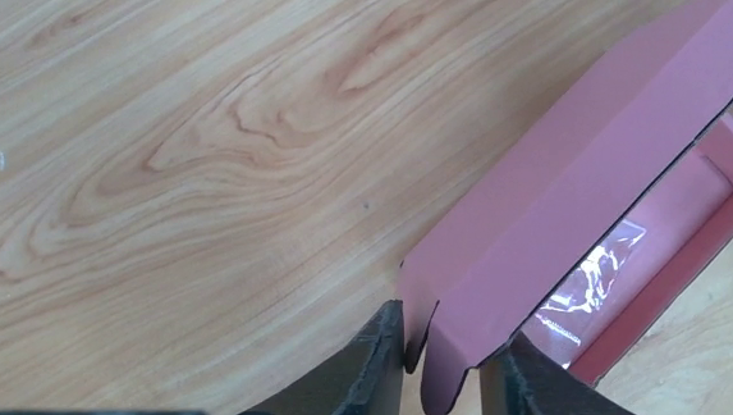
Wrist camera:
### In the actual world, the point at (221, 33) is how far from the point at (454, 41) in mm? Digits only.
96

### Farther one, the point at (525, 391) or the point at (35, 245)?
point at (35, 245)

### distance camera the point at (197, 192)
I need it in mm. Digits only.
236

